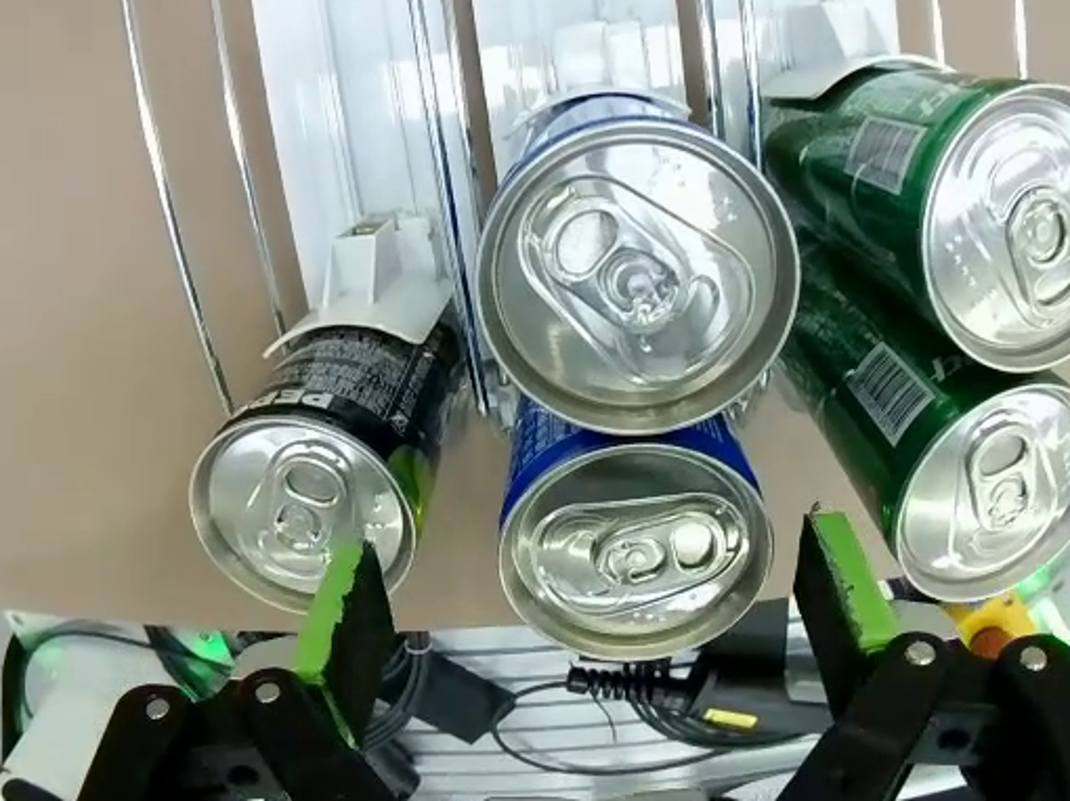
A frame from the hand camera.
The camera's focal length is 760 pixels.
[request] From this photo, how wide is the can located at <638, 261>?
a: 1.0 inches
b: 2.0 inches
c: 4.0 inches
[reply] b
